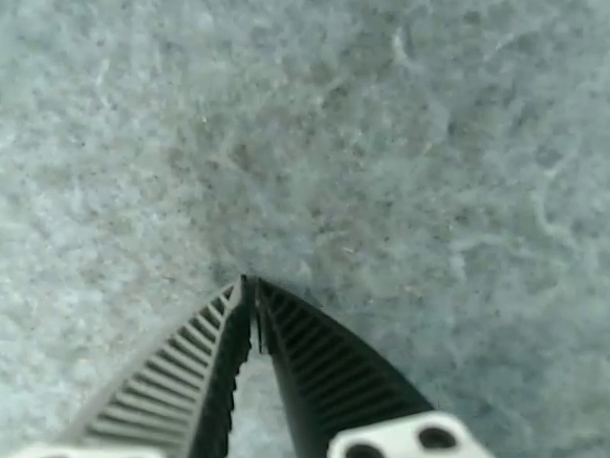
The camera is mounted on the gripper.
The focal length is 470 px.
> Could you estimate how far the spot at <477, 325> is from the camera (cm)? Round it.
14cm
> Need depth of the spot at <312, 148> from the camera. Measure in cm. Round it.
13cm
> Estimate the true distance between the spot at <312, 148> and the spot at <263, 92>. Measure in cm. Round it.
2cm
> Compute the depth of the spot at <523, 39> in camera coordinates. Measure in cm. Round it.
12cm
> Work out which of the spot at <126, 409> and the spot at <263, 92> is closer to the camera.
The spot at <126, 409>
> How far does the camera sit from the spot at <394, 132> (cm)? Round it.
12cm
